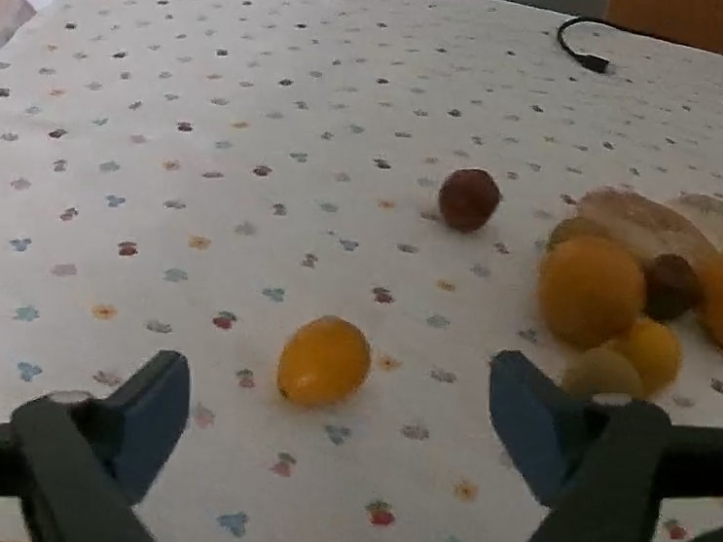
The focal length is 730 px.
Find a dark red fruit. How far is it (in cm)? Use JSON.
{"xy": [469, 198], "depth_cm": 27.7}
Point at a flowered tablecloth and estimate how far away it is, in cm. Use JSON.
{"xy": [177, 148], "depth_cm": 29.3}
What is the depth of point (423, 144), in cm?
33.5
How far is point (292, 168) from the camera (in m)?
0.30
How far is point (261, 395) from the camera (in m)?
0.20
